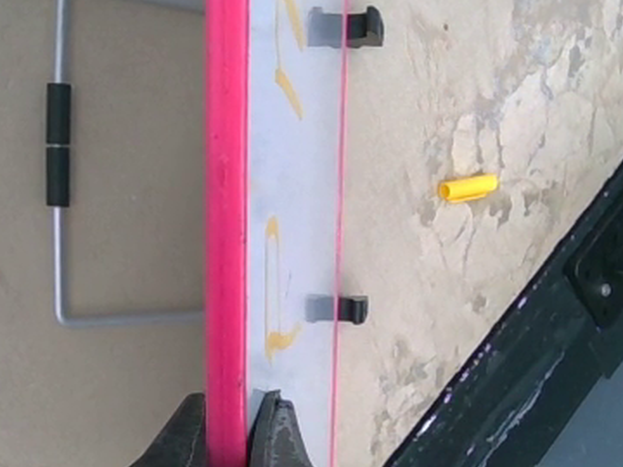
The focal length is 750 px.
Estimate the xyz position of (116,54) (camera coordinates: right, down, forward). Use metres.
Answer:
(-0.090, -0.082, 0.344)

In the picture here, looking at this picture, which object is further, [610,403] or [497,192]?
[610,403]

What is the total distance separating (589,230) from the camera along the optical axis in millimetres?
558

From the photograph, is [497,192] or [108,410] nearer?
[108,410]

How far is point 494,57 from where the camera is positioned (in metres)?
0.487

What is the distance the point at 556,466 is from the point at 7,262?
0.435m

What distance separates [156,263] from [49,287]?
2.12 inches

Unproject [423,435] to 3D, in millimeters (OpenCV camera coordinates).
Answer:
(73, 132, 481)

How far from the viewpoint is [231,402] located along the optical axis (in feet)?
0.351

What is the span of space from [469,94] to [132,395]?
277 millimetres

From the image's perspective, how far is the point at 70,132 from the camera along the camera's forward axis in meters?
0.334

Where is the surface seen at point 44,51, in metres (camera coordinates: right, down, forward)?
(-0.117, -0.079, 0.325)

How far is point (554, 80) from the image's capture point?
523mm

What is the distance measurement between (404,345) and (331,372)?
6.0 centimetres

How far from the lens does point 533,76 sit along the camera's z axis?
511mm

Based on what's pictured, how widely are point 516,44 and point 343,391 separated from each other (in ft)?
0.824

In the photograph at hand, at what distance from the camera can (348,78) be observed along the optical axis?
16.63 inches

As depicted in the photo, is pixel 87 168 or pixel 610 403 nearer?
pixel 87 168

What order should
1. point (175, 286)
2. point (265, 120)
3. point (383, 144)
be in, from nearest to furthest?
point (265, 120) → point (175, 286) → point (383, 144)

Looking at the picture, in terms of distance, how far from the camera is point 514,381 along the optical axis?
526mm

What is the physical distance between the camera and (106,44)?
341 millimetres

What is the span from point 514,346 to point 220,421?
0.447 metres

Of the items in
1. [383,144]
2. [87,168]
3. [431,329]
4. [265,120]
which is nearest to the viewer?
[265,120]
